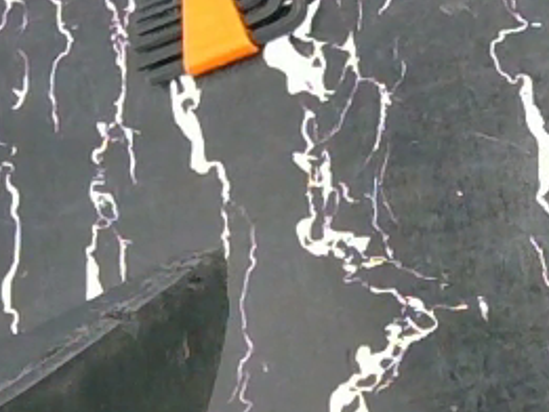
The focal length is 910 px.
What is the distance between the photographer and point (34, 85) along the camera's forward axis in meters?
0.45

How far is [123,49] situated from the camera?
42.9 centimetres

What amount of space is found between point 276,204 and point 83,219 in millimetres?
91

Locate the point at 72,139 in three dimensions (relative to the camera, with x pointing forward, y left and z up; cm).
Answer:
(43.4, 8.5, 3.0)

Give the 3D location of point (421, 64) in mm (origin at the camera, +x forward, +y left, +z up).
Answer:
(364, -59, 57)

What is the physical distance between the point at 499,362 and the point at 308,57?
0.15 metres

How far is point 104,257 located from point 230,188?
0.06 m

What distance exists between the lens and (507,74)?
0.35 metres

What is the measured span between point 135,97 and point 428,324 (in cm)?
16.7

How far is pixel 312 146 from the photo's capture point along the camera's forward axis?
38.0 centimetres

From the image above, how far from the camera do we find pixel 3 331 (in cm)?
43.4

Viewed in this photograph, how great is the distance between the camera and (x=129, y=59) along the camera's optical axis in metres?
0.43

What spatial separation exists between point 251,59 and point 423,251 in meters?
0.11

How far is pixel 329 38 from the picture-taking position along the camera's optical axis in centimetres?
38.4

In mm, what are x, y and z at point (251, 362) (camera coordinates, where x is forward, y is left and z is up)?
(378, 7, -62)

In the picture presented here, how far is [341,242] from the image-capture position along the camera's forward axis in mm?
367

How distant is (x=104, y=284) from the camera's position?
414mm

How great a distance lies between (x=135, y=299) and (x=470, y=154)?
24.2 cm
